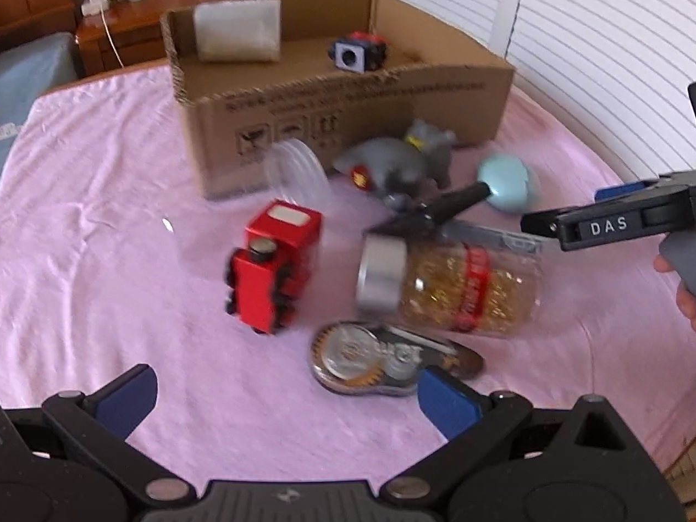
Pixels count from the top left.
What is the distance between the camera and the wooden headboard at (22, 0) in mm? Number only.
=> 709
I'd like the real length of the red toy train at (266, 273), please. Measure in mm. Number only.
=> 62
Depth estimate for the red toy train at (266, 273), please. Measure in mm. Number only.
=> 173
